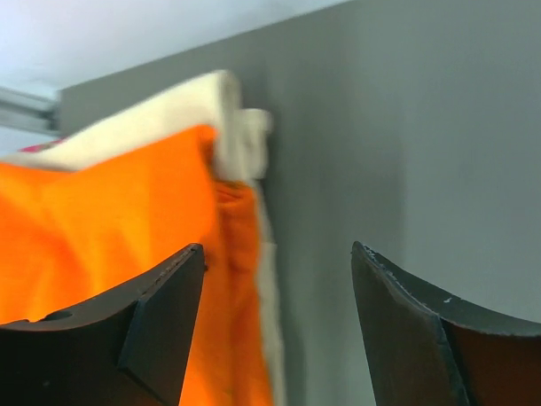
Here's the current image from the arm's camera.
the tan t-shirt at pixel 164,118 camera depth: 17.9 cm
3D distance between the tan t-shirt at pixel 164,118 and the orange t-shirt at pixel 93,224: 6.6 cm
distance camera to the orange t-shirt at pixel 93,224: 18.0 cm
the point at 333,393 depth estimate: 18.1 cm
